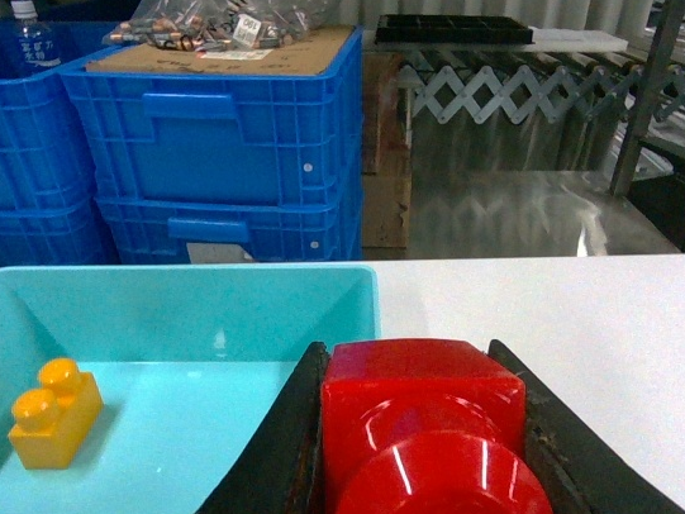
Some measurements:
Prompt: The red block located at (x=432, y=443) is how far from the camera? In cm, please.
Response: around 6.6 cm

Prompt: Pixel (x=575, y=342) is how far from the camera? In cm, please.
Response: around 49.3 cm

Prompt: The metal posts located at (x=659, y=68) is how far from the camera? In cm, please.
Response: around 117.3 cm

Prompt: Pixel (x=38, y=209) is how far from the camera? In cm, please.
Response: around 63.2 cm

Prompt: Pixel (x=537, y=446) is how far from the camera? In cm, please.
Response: around 7.7 cm

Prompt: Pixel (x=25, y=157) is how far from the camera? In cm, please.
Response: around 59.9 cm

